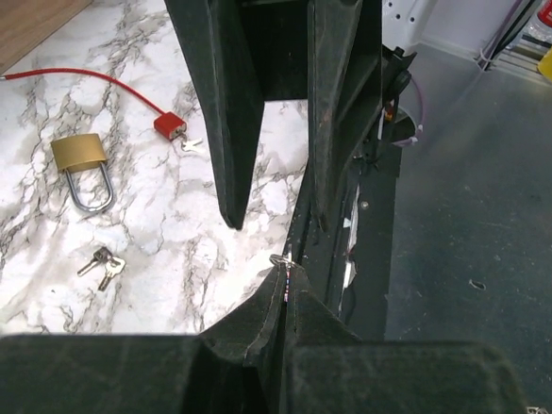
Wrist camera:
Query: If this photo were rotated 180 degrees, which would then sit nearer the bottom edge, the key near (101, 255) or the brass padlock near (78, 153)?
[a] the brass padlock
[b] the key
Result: a
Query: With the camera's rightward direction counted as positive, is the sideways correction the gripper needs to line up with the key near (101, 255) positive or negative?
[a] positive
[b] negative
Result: b
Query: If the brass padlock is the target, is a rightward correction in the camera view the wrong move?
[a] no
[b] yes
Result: b
